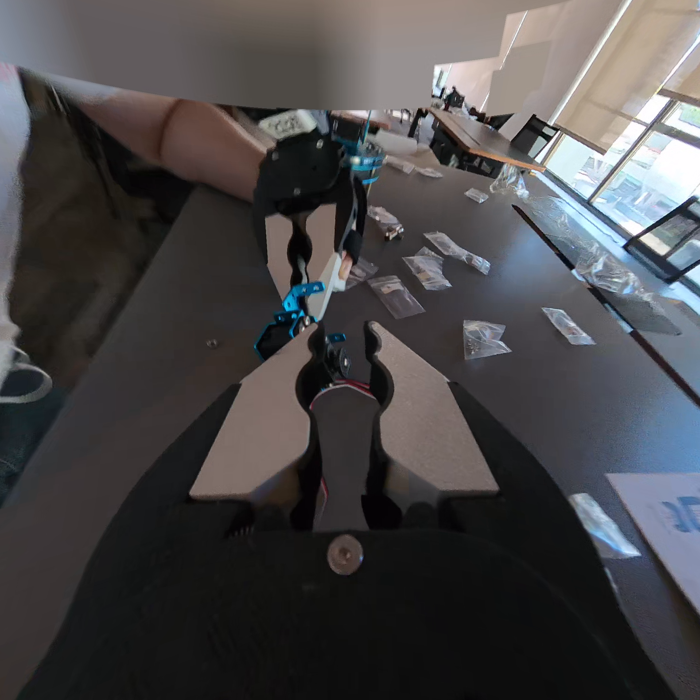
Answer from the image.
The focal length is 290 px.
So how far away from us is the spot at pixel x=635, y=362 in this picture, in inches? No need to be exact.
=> I'd say 14 inches.
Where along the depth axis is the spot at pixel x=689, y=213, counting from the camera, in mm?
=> Maybe 1935 millimeters.
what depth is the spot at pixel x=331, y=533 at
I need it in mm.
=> 53 millimeters or so.
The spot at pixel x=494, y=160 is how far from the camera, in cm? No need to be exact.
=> I'd say 251 centimeters.
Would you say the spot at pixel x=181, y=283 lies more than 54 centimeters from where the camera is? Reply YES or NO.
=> NO
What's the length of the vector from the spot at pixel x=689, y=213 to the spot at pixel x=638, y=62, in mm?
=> Approximately 2642 millimeters.
